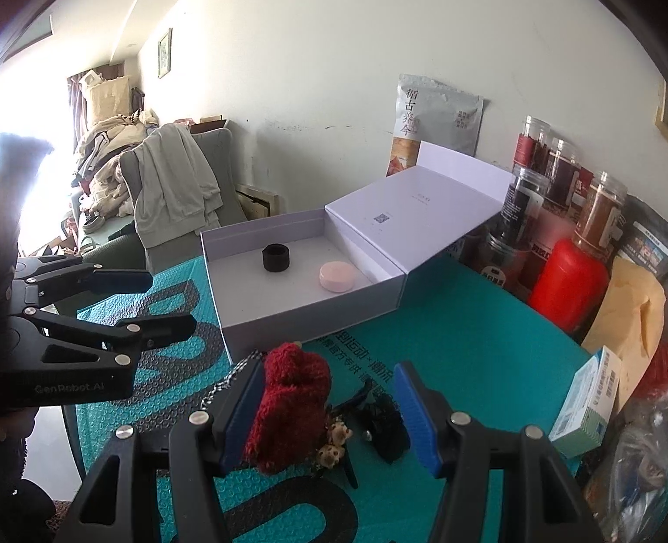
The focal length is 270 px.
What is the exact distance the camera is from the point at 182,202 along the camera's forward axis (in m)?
0.84

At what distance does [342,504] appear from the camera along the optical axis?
154 millimetres

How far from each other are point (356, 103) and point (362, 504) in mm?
795

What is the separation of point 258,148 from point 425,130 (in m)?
0.72

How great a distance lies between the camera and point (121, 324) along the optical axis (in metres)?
0.09

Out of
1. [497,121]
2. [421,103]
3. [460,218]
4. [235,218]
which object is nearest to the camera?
[460,218]

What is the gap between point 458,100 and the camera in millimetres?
434

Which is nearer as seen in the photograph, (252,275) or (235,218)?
(252,275)

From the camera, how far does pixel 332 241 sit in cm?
48.4

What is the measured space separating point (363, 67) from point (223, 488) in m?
0.84

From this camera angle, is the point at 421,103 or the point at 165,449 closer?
the point at 165,449

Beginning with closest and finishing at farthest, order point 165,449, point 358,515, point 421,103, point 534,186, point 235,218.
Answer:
point 165,449 → point 358,515 → point 534,186 → point 421,103 → point 235,218

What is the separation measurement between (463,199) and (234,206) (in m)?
0.89

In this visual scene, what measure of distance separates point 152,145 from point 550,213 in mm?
1128

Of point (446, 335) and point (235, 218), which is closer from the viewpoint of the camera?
point (446, 335)

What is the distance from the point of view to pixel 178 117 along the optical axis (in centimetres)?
140.7

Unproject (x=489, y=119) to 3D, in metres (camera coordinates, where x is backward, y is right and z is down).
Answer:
(-0.415, 0.318, -0.318)

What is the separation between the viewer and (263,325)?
0.836 feet

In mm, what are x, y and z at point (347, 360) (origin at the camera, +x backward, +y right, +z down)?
(-281, 16, 97)

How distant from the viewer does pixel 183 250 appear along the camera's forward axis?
2.882 ft

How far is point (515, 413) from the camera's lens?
0.22 meters

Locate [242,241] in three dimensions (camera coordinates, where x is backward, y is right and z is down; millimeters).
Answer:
(-434, -155, -53)

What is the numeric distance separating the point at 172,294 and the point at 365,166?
22.53 inches
